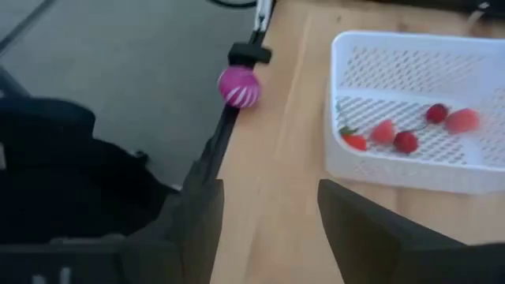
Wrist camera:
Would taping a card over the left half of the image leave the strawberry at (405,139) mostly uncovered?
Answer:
yes
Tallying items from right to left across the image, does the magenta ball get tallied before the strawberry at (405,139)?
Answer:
no
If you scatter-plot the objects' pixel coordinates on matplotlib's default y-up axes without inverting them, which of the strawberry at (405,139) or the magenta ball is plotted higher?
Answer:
the strawberry
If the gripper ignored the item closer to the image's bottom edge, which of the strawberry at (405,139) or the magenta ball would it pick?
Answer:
the magenta ball
